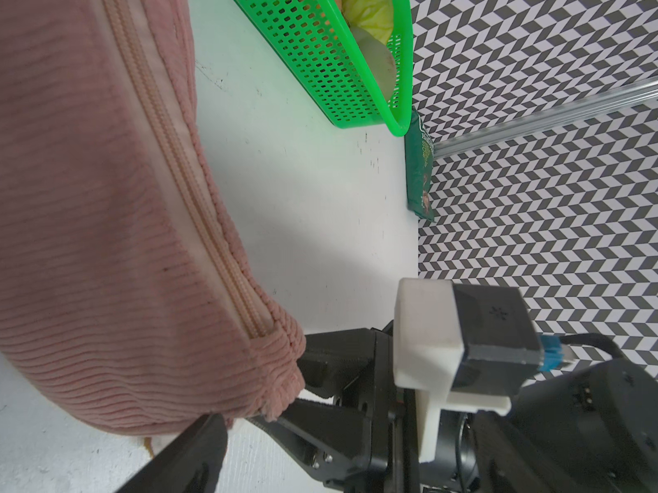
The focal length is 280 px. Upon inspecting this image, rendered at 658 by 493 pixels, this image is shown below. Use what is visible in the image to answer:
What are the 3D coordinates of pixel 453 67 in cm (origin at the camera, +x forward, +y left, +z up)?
(63.4, -27.5, 36.9)

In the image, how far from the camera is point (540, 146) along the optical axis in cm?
75.3

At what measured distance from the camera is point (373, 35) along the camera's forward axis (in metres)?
0.372

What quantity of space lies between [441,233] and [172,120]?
2.765ft

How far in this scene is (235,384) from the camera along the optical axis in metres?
0.103

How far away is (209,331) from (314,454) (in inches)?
3.91

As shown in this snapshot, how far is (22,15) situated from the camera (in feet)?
0.280

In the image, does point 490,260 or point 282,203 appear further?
point 490,260

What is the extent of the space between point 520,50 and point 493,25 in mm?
96

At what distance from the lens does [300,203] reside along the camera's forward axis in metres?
0.348

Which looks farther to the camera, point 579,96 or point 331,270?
point 579,96

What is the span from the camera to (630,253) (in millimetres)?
631

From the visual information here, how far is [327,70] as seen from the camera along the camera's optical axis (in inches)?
12.49

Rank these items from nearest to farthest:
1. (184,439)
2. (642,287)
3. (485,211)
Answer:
(184,439), (642,287), (485,211)

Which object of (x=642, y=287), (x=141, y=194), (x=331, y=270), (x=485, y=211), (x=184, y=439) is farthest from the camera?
(x=485, y=211)

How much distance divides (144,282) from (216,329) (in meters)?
0.033

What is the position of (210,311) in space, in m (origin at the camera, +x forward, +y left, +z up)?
(0.104, 0.045, -0.023)

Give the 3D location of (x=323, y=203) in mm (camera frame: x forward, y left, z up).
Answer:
(390, 8, 56)

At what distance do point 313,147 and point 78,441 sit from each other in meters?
0.347

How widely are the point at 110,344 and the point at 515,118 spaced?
3.142ft

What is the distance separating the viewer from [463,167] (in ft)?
2.770

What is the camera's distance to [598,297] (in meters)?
0.644

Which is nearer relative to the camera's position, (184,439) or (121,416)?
(184,439)
